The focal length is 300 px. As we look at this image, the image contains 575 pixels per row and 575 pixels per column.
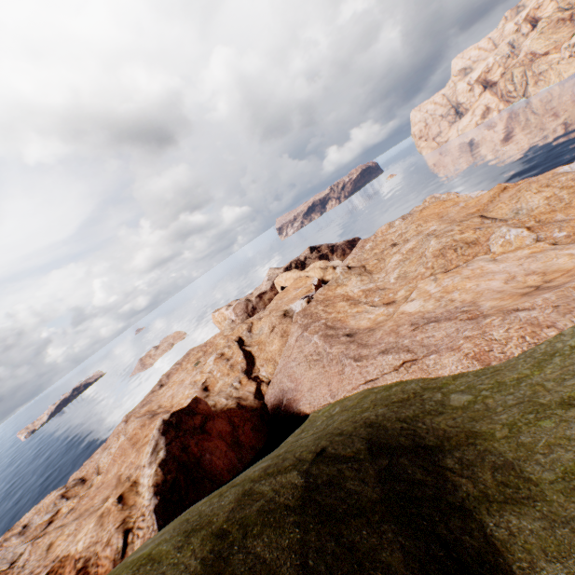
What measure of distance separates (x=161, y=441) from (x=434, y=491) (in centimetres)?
1773

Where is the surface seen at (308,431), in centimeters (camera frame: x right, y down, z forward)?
(151, 1011, 2094)

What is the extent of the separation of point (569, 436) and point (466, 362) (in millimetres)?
8489

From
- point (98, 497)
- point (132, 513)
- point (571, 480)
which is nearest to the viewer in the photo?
point (571, 480)

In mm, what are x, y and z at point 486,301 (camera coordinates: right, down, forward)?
(14861, 1069, 22388)

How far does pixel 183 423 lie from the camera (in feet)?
77.2

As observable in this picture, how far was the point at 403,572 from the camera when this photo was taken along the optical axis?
23.2ft

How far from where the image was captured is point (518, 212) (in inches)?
1307

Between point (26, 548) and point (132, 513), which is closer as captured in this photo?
point (132, 513)

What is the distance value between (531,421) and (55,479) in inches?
4161

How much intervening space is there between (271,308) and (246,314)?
622 inches

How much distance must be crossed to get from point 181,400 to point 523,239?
46326 millimetres

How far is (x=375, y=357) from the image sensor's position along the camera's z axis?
24.9 metres

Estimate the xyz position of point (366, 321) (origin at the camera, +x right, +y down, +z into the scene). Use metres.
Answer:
(8.63, 3.78, 32.51)

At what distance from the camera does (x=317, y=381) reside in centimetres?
3063

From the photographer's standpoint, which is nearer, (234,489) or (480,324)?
(234,489)

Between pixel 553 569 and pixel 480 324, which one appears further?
pixel 480 324

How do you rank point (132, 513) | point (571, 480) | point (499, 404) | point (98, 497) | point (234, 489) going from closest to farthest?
point (571, 480) < point (234, 489) < point (499, 404) < point (132, 513) < point (98, 497)

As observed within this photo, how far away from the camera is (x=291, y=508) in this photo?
905cm

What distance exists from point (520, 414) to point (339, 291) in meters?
32.9

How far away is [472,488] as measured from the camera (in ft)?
31.7

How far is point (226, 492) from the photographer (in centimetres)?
1160

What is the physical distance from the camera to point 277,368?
128ft
